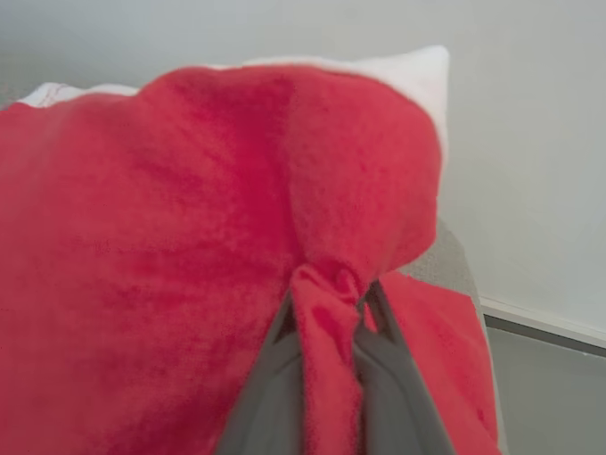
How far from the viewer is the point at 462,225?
49.3 centimetres

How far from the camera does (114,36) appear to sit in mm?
386

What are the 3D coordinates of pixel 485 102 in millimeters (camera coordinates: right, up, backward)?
(161, 111, -378)

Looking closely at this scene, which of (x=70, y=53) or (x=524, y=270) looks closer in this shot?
(x=70, y=53)

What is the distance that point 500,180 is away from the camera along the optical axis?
43.8cm

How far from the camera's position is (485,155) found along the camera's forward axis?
41.9cm

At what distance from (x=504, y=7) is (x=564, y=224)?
264mm

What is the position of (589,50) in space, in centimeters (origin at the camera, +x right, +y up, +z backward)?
(22.7, 14.2, -33.1)

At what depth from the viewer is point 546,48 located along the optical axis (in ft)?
1.106

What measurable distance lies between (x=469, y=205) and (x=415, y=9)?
21.9 cm

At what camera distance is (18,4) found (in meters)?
0.378

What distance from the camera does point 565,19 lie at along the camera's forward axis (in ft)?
1.046

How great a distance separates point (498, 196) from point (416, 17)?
0.212m

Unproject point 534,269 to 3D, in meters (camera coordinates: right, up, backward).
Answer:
(0.302, -0.054, -0.536)

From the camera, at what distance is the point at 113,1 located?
36.4 cm

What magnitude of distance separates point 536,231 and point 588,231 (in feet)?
0.196

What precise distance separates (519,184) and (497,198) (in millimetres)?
27

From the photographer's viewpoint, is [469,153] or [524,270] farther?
[524,270]

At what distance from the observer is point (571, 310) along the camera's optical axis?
0.607m

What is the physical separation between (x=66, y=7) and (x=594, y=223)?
0.548 metres
